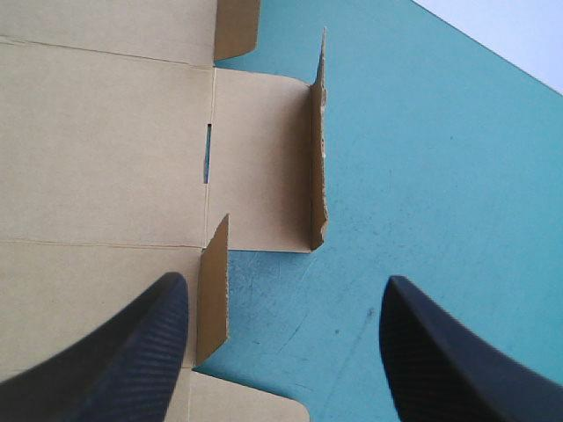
Distance from the end of the fingers to the box near (106, 149), please.
32.1 cm
